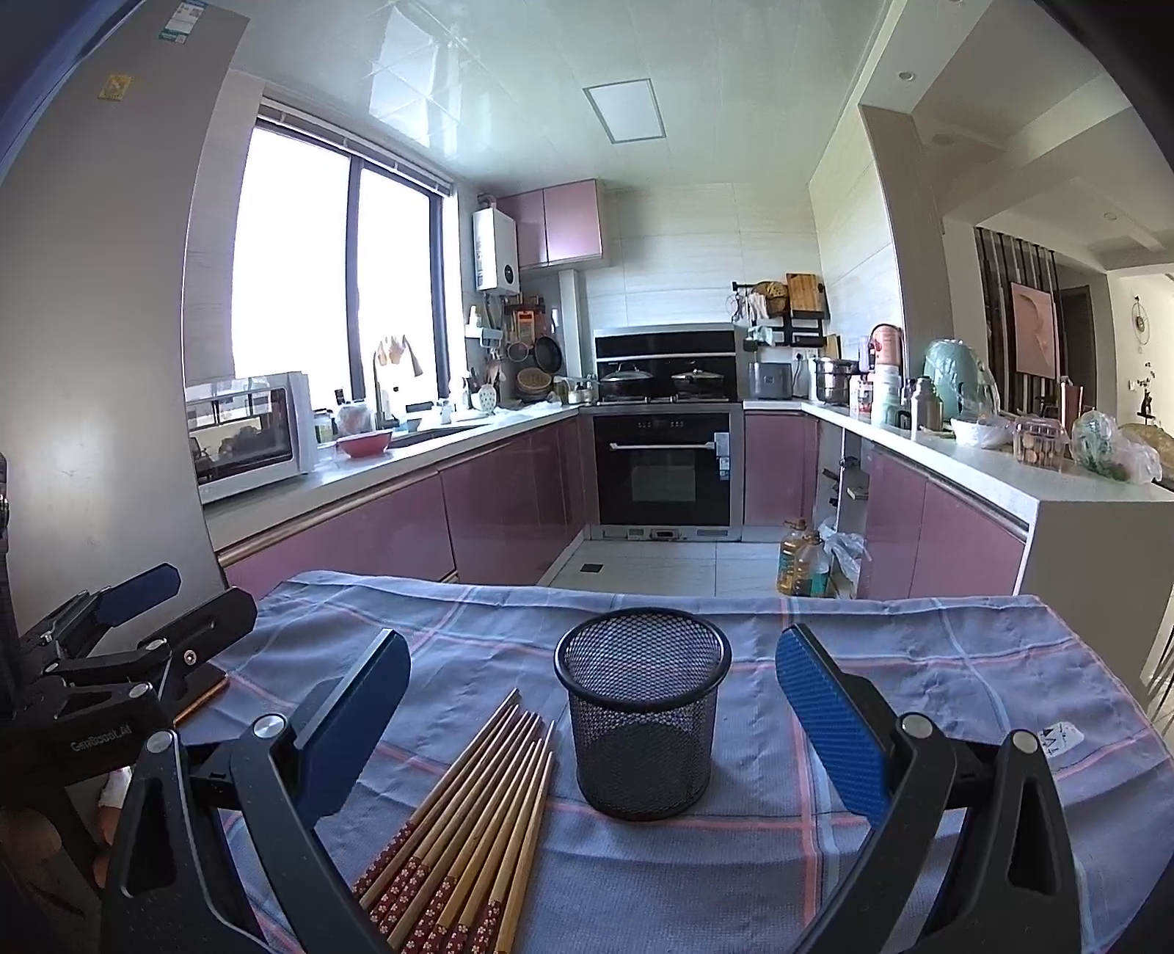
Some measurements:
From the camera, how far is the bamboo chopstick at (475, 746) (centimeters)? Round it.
Approx. 27 centimeters
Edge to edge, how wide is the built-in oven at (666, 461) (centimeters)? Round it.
Approx. 83 centimeters
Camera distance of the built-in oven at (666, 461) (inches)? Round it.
Approx. 98 inches
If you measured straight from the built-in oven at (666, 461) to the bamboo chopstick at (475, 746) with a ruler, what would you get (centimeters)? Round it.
Approx. 232 centimeters
